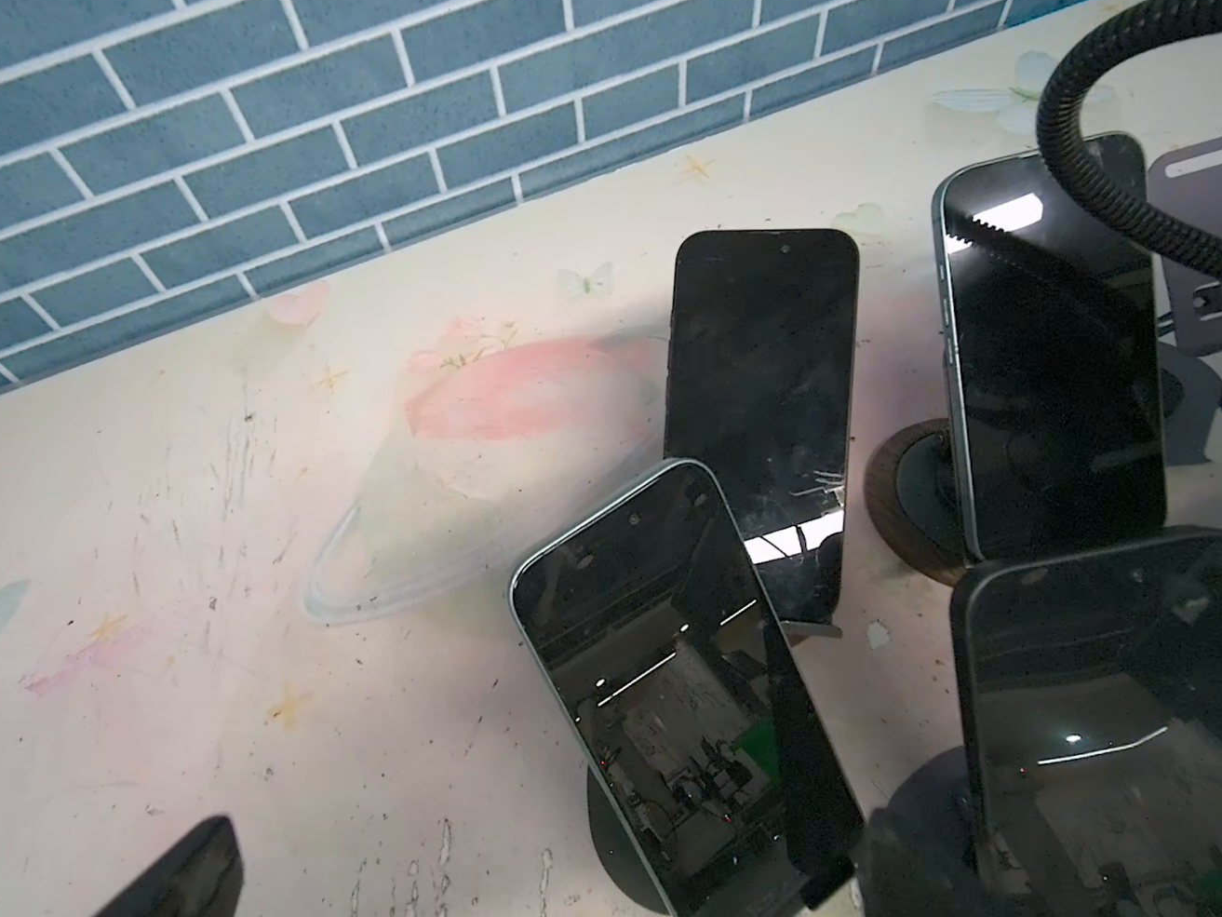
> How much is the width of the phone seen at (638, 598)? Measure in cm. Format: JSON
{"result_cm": 7.1}
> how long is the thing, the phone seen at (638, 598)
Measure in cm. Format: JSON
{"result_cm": 14.6}
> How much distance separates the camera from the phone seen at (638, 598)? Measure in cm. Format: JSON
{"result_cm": 18.3}
